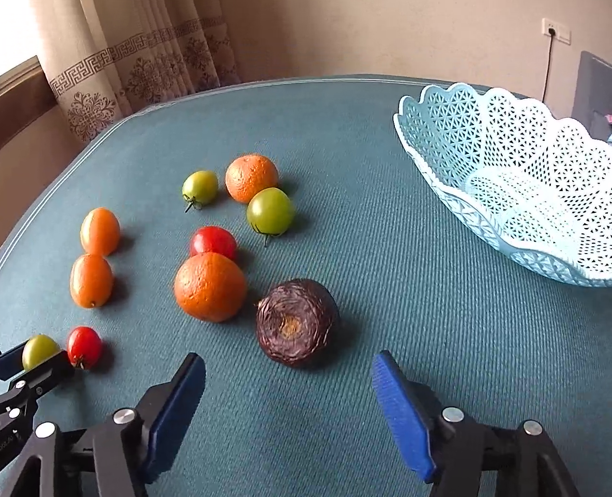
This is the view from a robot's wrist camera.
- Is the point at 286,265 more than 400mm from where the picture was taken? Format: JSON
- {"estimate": false}
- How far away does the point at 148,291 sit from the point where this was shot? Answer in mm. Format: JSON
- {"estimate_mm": 180}
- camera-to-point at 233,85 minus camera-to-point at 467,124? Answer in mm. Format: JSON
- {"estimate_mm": 268}
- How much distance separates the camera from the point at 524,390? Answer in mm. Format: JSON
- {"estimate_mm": 104}
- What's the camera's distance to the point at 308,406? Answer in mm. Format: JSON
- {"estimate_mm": 122}
